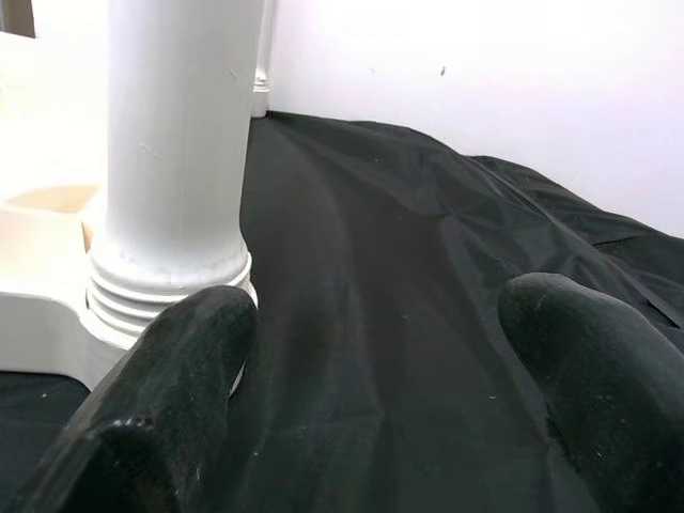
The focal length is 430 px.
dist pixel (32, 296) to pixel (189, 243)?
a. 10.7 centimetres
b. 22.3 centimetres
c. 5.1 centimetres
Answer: c.
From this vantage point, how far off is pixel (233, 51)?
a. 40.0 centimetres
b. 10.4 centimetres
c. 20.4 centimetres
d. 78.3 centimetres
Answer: b.
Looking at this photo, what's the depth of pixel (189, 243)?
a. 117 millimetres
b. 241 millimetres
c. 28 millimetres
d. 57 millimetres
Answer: a.
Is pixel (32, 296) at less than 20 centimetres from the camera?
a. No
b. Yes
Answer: b.
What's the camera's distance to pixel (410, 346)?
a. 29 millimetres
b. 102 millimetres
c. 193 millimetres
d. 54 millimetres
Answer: c.
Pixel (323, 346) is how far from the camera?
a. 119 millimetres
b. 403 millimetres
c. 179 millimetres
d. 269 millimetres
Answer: c.
